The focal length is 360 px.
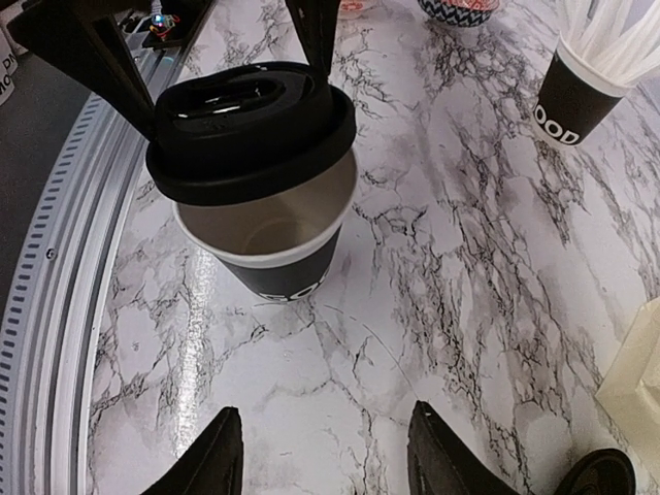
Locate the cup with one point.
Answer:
(276, 253)

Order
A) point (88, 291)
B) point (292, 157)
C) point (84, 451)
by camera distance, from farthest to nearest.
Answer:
1. point (88, 291)
2. point (84, 451)
3. point (292, 157)

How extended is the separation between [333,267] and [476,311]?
111 mm

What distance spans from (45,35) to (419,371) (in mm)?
258

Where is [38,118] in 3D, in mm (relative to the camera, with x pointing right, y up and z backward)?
(-375, 169, -348)

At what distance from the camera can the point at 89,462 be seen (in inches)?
7.45

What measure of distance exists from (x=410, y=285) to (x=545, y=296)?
0.375 feet

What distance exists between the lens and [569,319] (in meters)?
0.23

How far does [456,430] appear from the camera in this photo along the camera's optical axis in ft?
0.67

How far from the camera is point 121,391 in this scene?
0.21 m

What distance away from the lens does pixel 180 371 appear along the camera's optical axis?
222 mm

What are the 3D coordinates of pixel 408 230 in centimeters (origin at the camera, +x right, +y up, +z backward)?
(6.7, 1.1, -26.8)

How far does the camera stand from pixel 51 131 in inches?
13.12

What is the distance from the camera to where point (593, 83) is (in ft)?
0.72

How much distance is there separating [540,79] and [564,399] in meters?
0.38

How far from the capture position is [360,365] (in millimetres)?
226

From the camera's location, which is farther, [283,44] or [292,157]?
[283,44]

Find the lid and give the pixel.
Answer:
(251, 128)

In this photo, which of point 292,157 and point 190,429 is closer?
point 292,157
